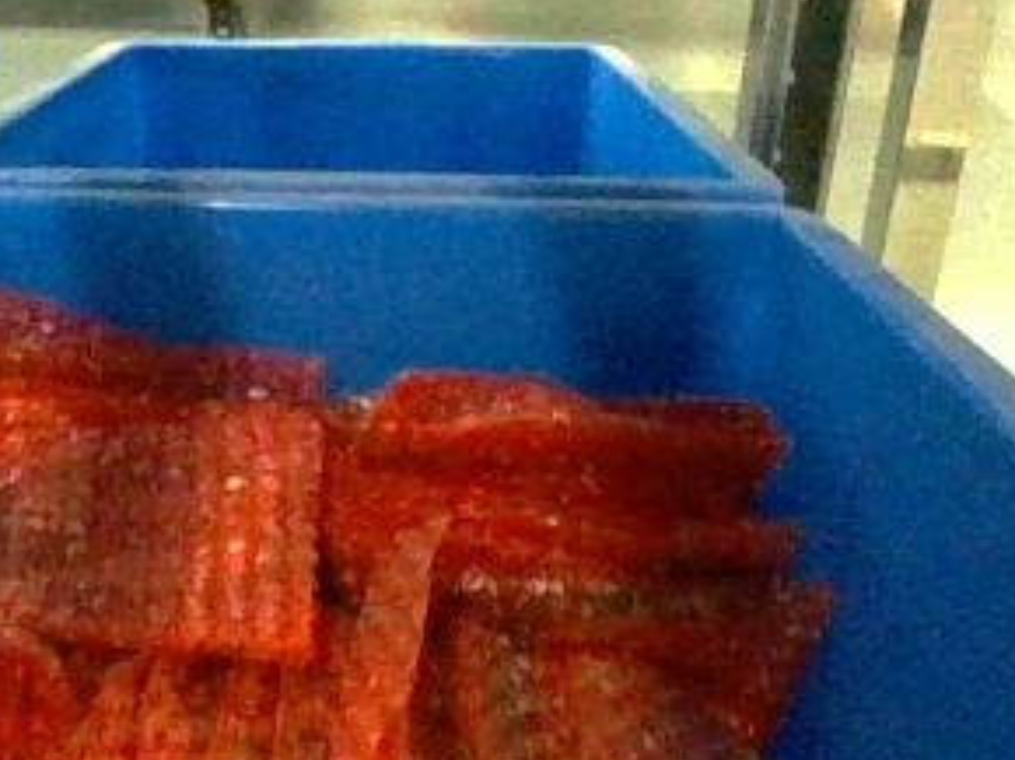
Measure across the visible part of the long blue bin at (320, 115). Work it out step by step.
True span ≈ 35.2 cm
Endpoints: (3, 108), (709, 124)
Span in pixels = √((709 - 3)² + (124 - 108)²) = 706 px
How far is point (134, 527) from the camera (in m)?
0.41
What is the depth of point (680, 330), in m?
0.53
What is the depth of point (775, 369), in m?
0.50
